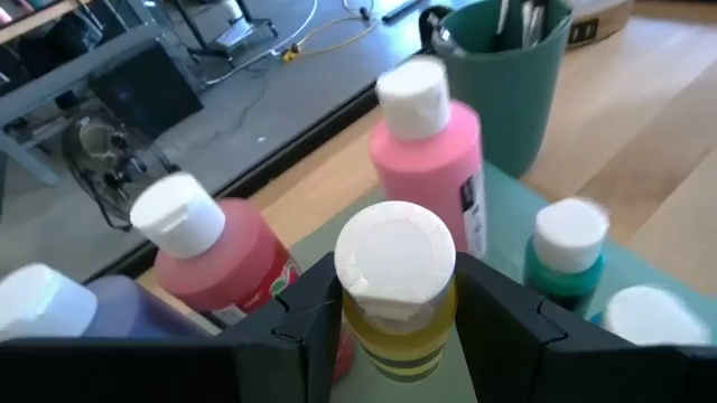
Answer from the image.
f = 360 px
Question: Find the depth of the yellow bottle at 394,258. Answer in inches. Don't use digits.
Answer: Three inches

Question: What depth would a depth sensor at the camera report for the tall pink bottle at 424,141? Answer in inches. Don't use digits.
Answer: Six inches

